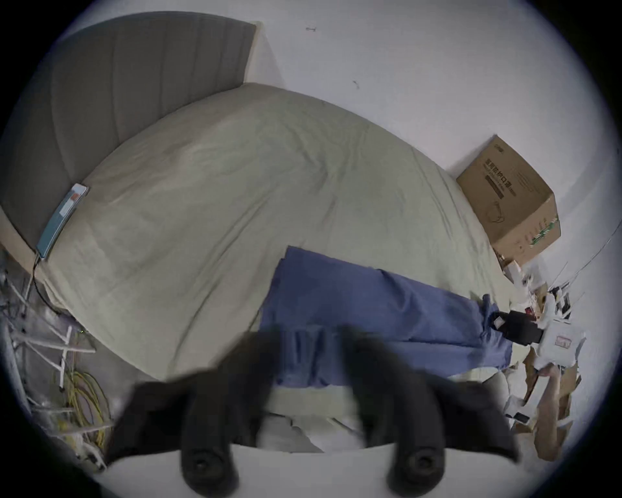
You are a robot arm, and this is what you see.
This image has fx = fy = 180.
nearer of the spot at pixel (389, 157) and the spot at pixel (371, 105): spot at pixel (389, 157)
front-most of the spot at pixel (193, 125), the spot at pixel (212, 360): spot at pixel (212, 360)
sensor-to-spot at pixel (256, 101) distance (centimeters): 51.7
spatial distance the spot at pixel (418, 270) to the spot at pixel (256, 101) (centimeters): 74.2
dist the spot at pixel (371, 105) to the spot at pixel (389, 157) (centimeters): 48.7
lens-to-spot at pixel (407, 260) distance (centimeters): 31.8
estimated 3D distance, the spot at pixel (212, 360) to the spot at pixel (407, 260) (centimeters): 34.1
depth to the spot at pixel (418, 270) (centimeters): 31.8
